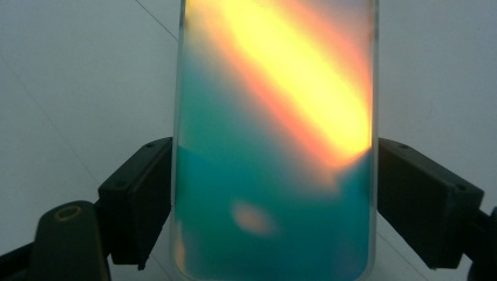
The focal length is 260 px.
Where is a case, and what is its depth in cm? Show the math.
Location: (272, 117)
Opposite edges: (175, 139), (375, 140)
Span in the image = sqrt((375 - 175)**2 + (140 - 139)**2) = 200 px
Actual span ~ 6.6 cm
Distance from the camera = focal length * actual span / span in the image = 260 * 6.6 / 200 = 8.6 cm
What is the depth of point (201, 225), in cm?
8.2
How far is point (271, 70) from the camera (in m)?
0.084
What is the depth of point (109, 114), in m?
0.155
